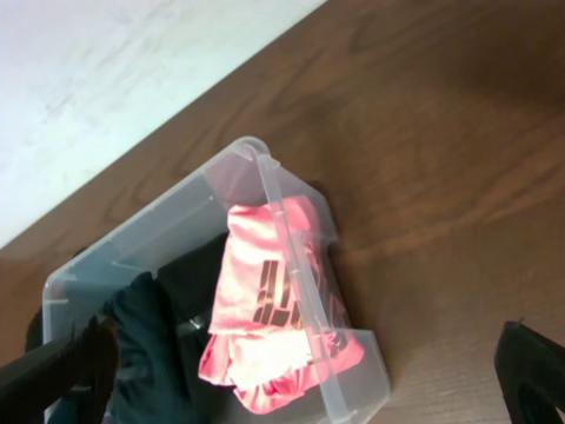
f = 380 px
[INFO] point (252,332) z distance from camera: 369 millimetres
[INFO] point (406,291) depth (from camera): 367 millimetres
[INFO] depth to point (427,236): 364 millimetres
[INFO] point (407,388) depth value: 351 millimetres
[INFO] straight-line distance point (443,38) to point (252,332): 359 millimetres
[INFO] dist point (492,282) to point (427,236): 70 millimetres
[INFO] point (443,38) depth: 389 millimetres
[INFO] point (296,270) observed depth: 304 millimetres
